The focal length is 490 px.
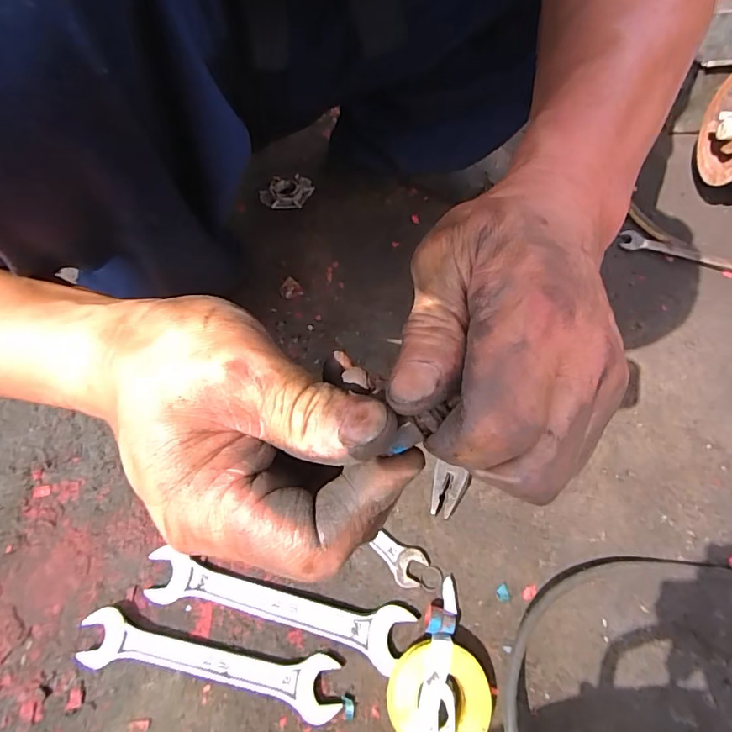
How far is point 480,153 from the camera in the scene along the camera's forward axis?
0.511 metres

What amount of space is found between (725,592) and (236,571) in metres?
0.397

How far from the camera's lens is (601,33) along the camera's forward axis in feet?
0.686

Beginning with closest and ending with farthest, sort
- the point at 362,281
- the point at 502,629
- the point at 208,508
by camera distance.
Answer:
the point at 208,508
the point at 502,629
the point at 362,281

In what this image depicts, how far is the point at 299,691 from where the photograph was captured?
371 millimetres

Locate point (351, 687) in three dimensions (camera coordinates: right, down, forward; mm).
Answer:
(-10, 239, 378)

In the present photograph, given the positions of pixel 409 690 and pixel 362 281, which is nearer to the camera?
pixel 409 690

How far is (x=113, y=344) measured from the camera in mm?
164

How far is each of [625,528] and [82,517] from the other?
18.35 inches

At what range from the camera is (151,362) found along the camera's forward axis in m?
0.154

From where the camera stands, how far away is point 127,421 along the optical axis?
152 mm

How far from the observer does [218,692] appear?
14.87 inches

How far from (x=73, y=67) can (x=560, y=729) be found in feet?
1.546

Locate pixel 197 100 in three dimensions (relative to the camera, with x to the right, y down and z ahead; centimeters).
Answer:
(-5.8, -9.2, 16.8)

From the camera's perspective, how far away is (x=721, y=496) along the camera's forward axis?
1.421 feet

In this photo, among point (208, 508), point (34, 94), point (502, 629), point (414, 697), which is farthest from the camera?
point (502, 629)

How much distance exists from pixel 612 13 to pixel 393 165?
0.343m

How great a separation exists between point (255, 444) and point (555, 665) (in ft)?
1.158

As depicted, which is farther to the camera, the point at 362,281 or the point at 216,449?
the point at 362,281

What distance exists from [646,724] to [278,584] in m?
0.293

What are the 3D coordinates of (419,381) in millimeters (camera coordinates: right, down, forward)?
(16, 4, 148)

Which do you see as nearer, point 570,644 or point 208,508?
point 208,508

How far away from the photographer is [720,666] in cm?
37.8
